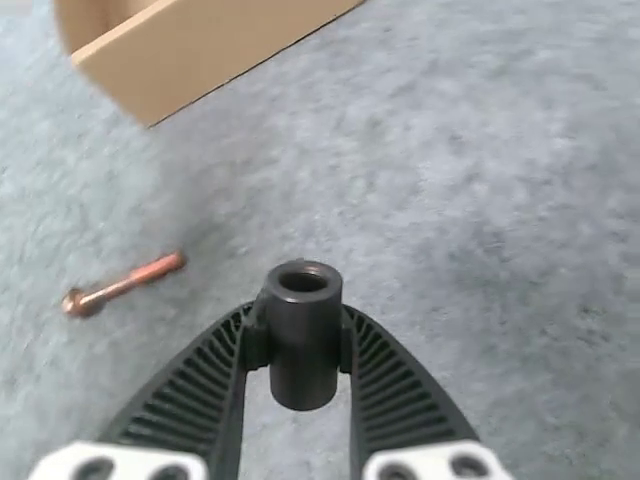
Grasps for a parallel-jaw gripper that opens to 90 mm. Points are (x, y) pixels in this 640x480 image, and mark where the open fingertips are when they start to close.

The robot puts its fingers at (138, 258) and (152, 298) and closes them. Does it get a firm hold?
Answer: Yes

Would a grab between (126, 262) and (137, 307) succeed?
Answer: Yes

